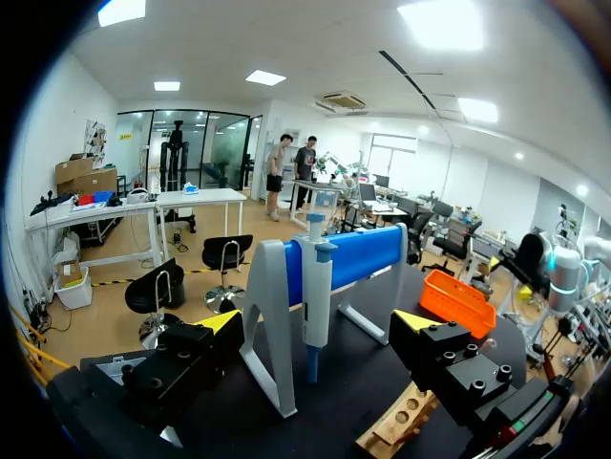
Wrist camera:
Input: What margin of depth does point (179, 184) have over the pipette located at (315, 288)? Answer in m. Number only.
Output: 2.17
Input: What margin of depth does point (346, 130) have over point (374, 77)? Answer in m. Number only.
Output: 3.19
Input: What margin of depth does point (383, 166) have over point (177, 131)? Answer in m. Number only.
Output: 3.70
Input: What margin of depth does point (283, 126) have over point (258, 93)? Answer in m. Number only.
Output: 0.73
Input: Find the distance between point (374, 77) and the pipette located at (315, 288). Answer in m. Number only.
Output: 3.29
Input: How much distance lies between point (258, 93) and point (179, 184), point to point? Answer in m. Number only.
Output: 2.87
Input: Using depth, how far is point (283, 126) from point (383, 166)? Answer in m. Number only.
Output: 3.21
